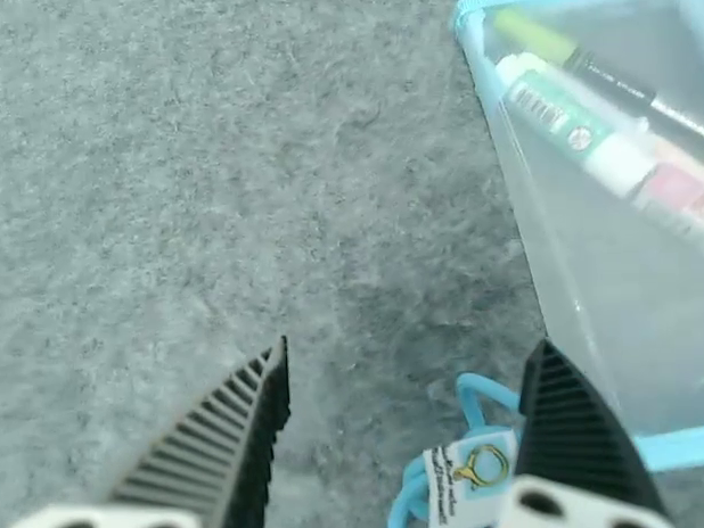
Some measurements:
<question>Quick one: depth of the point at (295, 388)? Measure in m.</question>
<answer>about 0.200 metres</answer>
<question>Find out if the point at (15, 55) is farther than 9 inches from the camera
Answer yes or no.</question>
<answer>yes</answer>
